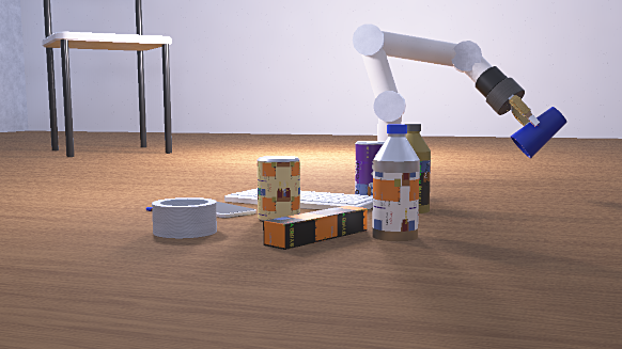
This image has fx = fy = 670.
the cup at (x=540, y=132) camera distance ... 1.503 m.
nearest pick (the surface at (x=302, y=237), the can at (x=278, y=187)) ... The surface at (x=302, y=237).
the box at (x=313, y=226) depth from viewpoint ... 0.972 m.
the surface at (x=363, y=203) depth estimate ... 1.269 m.
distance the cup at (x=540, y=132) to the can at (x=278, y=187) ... 0.692 m.
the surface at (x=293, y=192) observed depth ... 1.136 m.
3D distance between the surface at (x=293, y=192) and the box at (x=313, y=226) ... 0.173 m.
